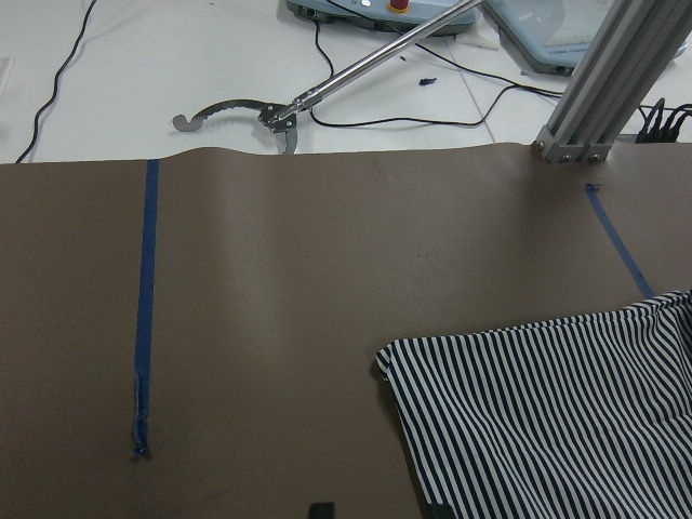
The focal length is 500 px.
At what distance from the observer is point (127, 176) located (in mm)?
425

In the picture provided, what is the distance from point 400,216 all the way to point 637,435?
0.239 meters

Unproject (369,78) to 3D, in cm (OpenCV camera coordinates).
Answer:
(3.3, -26.5, 72.5)

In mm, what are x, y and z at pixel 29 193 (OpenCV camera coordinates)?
(-255, -56, 403)

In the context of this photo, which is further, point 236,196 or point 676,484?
point 236,196

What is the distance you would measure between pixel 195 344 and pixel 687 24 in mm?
442

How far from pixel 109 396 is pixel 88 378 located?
0.064ft

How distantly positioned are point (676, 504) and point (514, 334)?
0.145 metres

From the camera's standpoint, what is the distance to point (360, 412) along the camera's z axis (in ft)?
1.098

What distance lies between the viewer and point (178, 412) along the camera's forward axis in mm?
319

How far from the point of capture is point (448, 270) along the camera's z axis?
411 mm

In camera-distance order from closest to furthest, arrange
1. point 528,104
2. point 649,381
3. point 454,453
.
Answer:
1. point 454,453
2. point 649,381
3. point 528,104

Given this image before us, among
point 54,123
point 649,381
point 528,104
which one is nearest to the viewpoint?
point 649,381

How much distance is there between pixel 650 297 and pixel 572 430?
153mm

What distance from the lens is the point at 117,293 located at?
14.25 inches

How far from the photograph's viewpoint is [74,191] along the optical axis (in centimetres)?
40.9

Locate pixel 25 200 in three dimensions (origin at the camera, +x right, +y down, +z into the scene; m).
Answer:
(-0.255, -0.049, 0.399)

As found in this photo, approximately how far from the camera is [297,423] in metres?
0.325

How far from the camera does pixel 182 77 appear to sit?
2.214 ft

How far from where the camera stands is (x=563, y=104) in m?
0.461

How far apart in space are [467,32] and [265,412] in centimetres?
72.5

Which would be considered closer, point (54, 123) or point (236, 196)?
point (236, 196)

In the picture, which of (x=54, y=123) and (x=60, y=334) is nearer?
(x=60, y=334)
